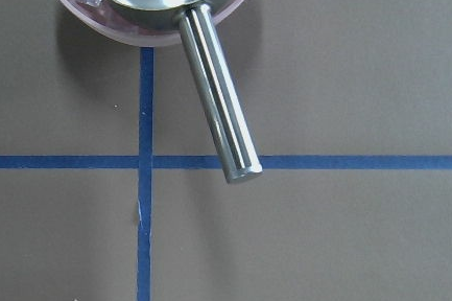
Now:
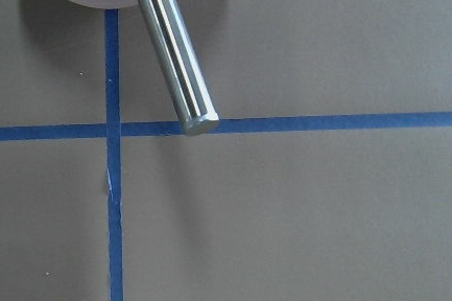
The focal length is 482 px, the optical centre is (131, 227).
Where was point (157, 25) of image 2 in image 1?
[204, 77]
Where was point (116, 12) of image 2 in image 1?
[152, 48]
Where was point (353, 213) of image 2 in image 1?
[378, 252]
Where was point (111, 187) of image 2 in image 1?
[141, 218]
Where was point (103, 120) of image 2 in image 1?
[136, 152]
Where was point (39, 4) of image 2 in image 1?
[75, 35]
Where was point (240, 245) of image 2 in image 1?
[267, 279]
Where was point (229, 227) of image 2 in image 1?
[256, 261]
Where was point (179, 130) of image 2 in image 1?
[211, 166]
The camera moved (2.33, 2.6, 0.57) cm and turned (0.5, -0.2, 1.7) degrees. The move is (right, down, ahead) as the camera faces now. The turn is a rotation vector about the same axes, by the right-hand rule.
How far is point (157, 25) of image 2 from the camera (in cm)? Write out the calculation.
In image 1: (204, 77)
Lens distortion: small
Without the rotation = (204, 77) rotated by (-0.5, 0.2, -1.7) degrees = (201, 79)
Shift in y = 79 − 25 = 54 px
Pixels from centre = 79 − 227 = -148 px
Depth = (focal length × move down − pixels from centre × move ahead) / shift = (482 × 2.6 − (-148) × 0.57) / 54 = (1253.2 − (-84.36)) / 54 = 1337.56 / 54 = 24.8 cm
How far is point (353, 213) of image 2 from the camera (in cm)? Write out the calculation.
In image 1: (378, 252)
Lens distortion: small
Without the rotation = (378, 252) rotated by (-0.5, 0.2, -1.7) degrees = (381, 249)
Shift in y = 249 − 213 = 36 px
Pixels from centre = 249 − 227 = 22 px
Depth = (focal length × move down − pixels from centre × move ahead) / shift = (482 × 2.6 − 22 × 0.57) / 36 = (1253.2 − 12.54) / 36 = 1240.66 / 36 = 34.5 cm
